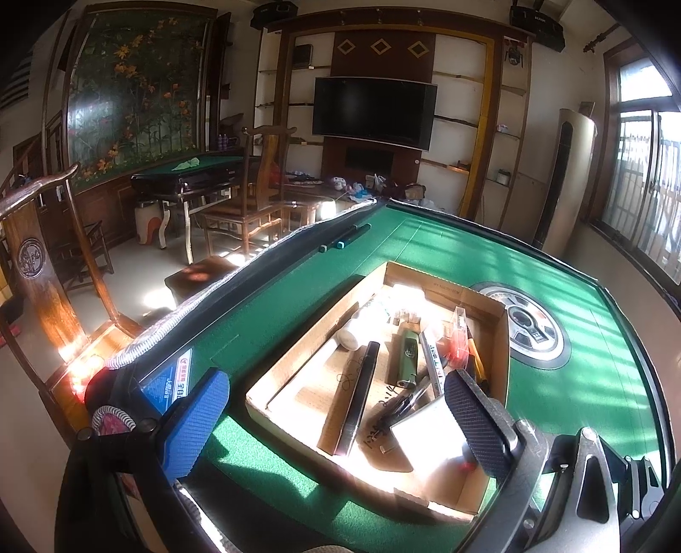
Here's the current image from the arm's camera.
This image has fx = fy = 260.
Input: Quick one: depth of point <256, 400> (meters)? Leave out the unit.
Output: 0.200
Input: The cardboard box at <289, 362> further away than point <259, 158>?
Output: No.
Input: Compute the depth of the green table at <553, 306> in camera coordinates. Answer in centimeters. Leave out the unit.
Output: 41.8
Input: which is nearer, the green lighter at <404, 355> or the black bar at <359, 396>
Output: black bar
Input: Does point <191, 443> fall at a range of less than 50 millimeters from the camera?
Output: No.
